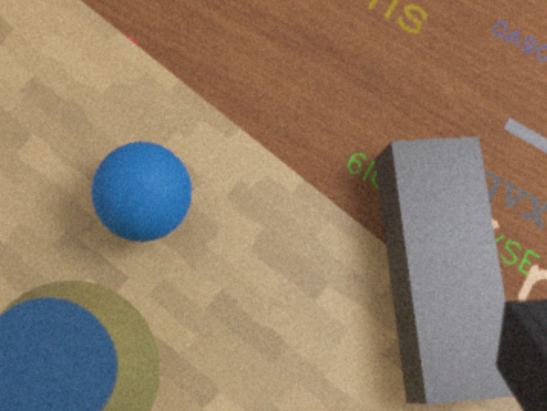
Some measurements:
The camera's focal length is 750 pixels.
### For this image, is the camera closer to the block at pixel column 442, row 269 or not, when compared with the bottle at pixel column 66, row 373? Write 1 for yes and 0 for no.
0

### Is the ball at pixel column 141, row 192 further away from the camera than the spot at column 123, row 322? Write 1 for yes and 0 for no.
1

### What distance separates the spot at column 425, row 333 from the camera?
roughly 294mm

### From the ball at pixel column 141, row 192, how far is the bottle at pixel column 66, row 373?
roughly 123mm

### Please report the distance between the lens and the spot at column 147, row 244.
roughly 310mm

